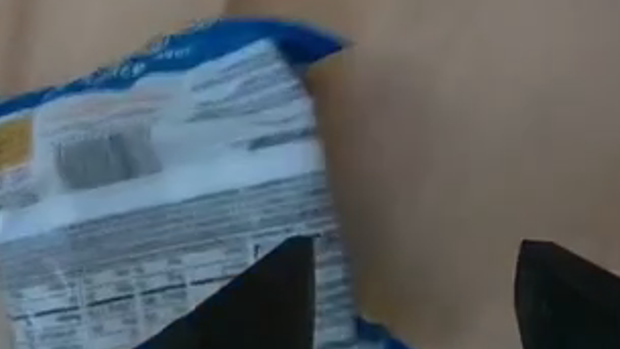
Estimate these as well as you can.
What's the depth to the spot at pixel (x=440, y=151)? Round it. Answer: Approximately 7 in.
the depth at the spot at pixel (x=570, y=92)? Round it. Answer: Approximately 7 in.
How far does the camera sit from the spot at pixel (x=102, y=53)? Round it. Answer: Approximately 8 in.
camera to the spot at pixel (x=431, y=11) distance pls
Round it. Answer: Approximately 7 in.
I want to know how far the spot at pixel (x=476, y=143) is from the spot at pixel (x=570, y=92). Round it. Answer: Approximately 1 in.
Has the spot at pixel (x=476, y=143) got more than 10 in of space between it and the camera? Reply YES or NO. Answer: NO.
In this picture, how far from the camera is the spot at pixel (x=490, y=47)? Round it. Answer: Approximately 7 in.
